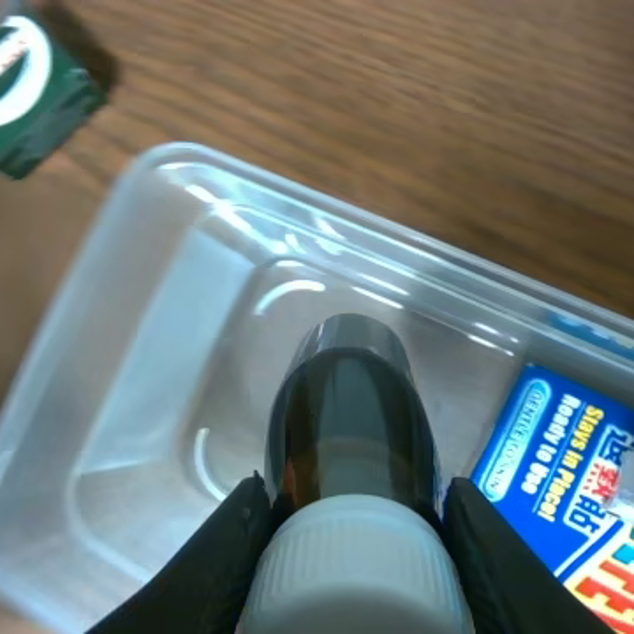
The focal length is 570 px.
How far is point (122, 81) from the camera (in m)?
0.277
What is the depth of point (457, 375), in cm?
23.3
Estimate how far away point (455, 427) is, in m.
0.231
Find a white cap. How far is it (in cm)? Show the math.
Position in the image: (356, 571)
Opposite edges: (259, 564), (453, 564)
Span in the image = 453 - 259 = 194 px
Actual span ≈ 2.5 cm
Depth = focal length · actual span / span in the image = 570 · 2.5 / 194 = 7.3 cm
